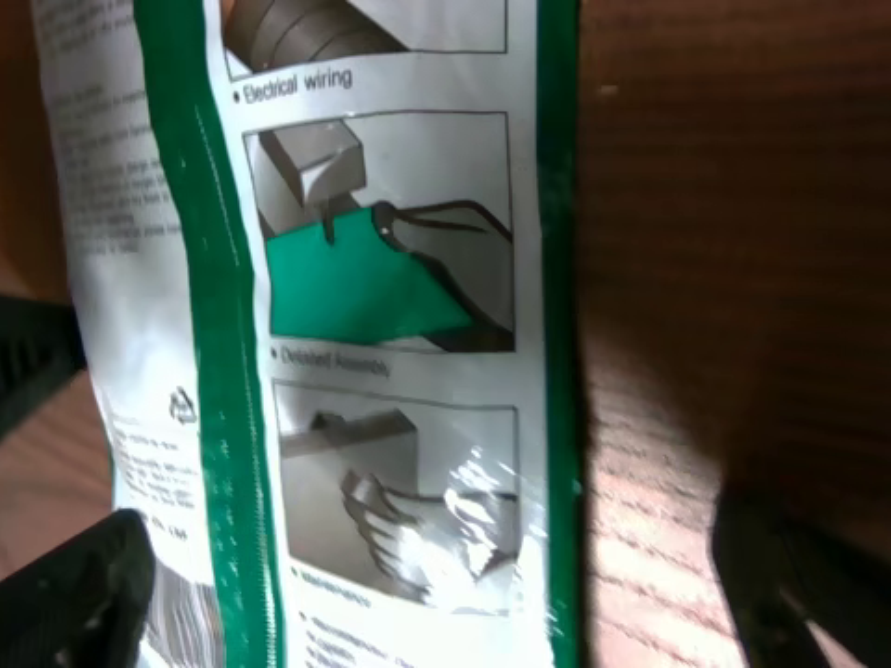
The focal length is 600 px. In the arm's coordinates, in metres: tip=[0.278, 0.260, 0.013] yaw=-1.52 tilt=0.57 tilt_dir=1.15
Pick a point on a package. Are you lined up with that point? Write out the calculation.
Package: pixel (314, 147)
Spot straight below the gripper: (474, 499)
Offset right in the image ≈ -0.032 m
Offset up in the image ≈ 0.065 m
Image right, in the arm's axes = (cos(yaw), sin(yaw)) = (cos(-1.52), sin(-1.52)) = (0.051, -0.999)
Image up, in the arm's axes = (-sin(yaw), cos(yaw)) = (0.999, 0.051)
Move = offset right × image right + offset up × image up = -0.032 × (0.051, -0.999) + 0.065 × (0.999, 0.051) = (0.063, 0.035) m
Goal = tip + move = (0.278, 0.260) + (0.063, 0.035) = (0.341, 0.295) m
Length of the move = √(0.063² + 0.035²) = 0.072 m
Lined up (within 0.02 m)? 0.072 ≥ 0.02, so no
